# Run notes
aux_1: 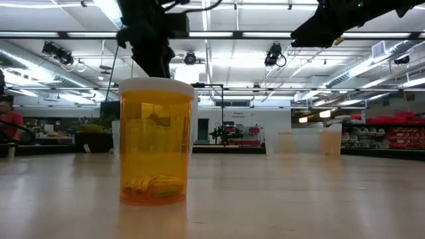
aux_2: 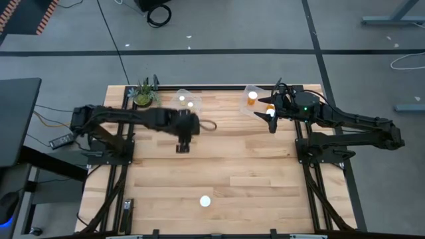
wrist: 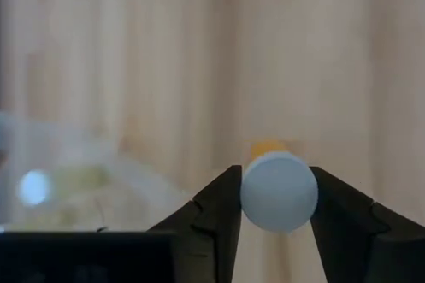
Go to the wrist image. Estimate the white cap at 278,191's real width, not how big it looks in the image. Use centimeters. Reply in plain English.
Maybe 2.5 cm.
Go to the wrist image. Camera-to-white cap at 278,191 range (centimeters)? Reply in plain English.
The depth is 8.9 cm.
